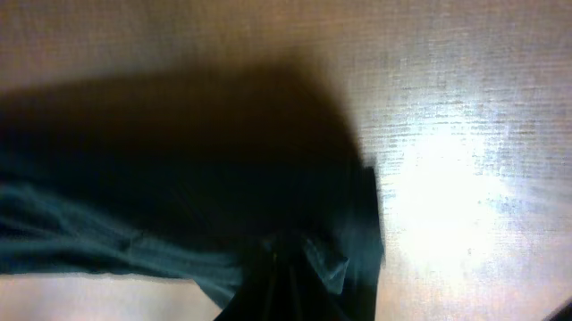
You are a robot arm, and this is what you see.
fingertips to the dark fabric located at (154, 215) along approach axis ... 2.9 inches
the dark fabric located at (154, 215) offset from gripper (L/R) ... left by 3.1 inches
